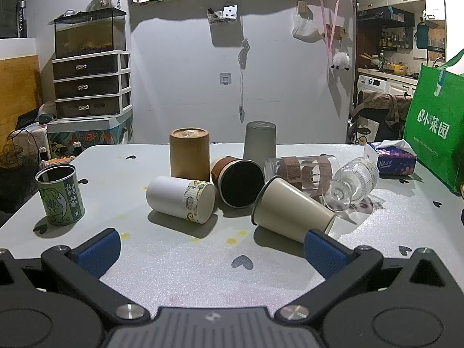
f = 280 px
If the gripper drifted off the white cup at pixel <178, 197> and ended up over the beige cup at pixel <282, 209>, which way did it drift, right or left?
Right.
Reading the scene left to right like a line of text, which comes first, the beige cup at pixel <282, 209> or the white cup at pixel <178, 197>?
The white cup.
